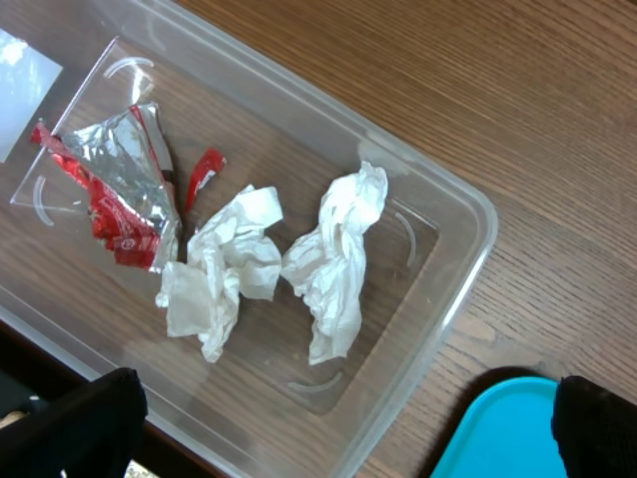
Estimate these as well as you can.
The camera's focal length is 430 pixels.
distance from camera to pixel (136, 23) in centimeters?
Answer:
31.1 centimeters
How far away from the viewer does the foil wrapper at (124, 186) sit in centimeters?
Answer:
31.0 centimeters
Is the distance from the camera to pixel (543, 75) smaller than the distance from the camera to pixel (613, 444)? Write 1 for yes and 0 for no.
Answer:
0
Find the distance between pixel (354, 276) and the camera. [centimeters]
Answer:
27.8 centimeters
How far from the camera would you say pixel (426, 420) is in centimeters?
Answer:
30.0 centimeters
